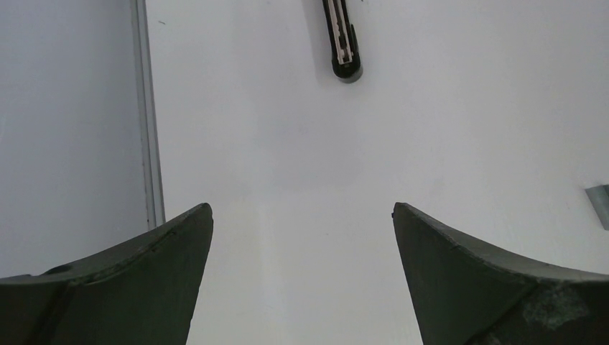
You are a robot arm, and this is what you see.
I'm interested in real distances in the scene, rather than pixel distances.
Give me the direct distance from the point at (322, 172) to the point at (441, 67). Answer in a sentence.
Between the point at (322, 172) and the point at (441, 67), the distance is 15.2 cm.
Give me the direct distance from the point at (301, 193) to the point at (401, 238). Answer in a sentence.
Between the point at (301, 193) and the point at (401, 238), the distance is 18.9 cm.
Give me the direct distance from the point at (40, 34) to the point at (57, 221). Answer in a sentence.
Between the point at (40, 34) and the point at (57, 221), the distance is 20.7 cm.
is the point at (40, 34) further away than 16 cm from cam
Yes
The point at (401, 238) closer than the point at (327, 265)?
Yes
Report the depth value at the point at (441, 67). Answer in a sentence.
Relative to the camera, the point at (441, 67) sits at a depth of 29.6 cm.
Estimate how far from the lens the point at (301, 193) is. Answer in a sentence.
In this image, the depth of the point at (301, 193) is roughly 32.0 cm.
